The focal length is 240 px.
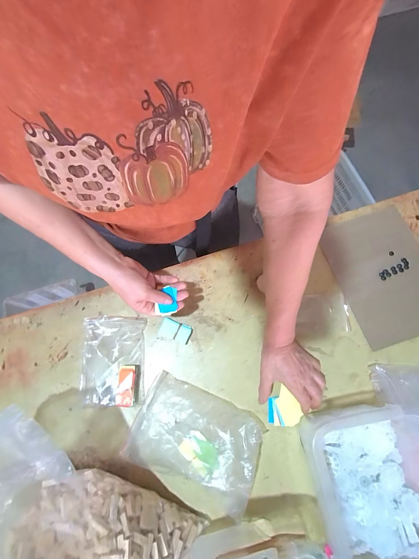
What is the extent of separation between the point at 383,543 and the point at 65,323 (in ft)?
2.22

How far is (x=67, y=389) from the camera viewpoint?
1.564 feet

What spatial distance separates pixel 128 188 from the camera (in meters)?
0.27

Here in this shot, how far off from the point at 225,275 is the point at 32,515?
51.0 cm

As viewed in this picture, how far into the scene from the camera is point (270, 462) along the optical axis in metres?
0.43

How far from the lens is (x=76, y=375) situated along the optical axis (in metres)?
0.48

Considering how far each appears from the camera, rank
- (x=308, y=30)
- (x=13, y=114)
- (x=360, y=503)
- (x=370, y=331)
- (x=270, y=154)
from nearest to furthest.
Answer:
(x=308, y=30) < (x=13, y=114) < (x=270, y=154) < (x=360, y=503) < (x=370, y=331)

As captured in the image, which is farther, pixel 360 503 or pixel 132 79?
pixel 360 503

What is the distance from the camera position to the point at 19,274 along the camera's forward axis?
4.404 feet

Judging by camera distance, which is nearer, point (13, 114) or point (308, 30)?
point (308, 30)

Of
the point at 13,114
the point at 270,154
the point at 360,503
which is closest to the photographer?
the point at 13,114

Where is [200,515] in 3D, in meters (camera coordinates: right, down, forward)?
(-0.015, 0.399, 0.407)

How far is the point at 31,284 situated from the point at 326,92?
5.261 ft

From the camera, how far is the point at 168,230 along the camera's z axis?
17.11 inches

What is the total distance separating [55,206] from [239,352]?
0.41 meters

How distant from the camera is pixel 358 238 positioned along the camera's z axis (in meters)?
0.56

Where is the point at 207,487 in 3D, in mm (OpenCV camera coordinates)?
(-4, 363, 420)

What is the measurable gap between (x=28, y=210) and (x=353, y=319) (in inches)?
23.73

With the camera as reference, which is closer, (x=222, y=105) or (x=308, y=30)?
(x=308, y=30)

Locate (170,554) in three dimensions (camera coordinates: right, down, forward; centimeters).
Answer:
(-5.6, 39.4, 34.6)

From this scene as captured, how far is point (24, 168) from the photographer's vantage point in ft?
0.79

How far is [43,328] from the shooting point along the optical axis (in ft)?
1.70

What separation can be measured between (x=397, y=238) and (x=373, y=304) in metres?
0.17
